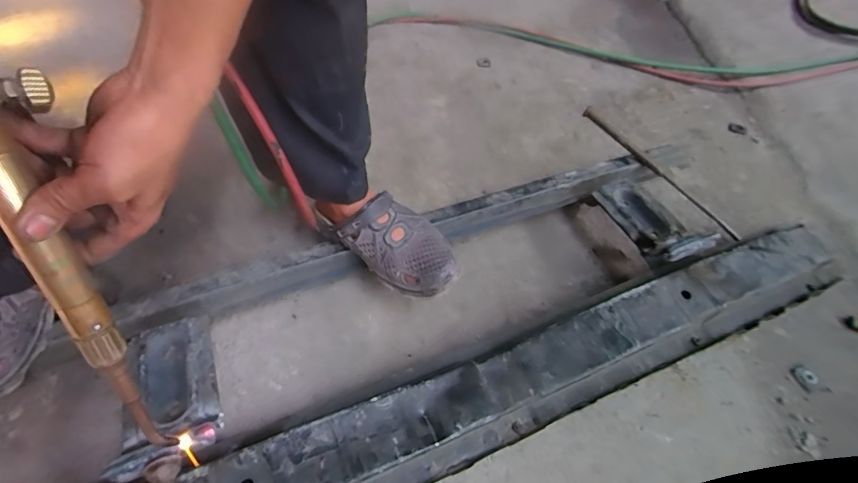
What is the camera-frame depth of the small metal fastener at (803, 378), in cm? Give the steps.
Opposite edges: (794, 365), (815, 389)
Real size across the line of sight ≈ 4.7 cm
Size in the image = sqrt((815 - 794)^2 + (389 - 365)^2) = 32 px
Focal length ≈ 430 px
Depth = focal length * real size / size in the image = 430 * 4.7 / 32 = 63.2 cm
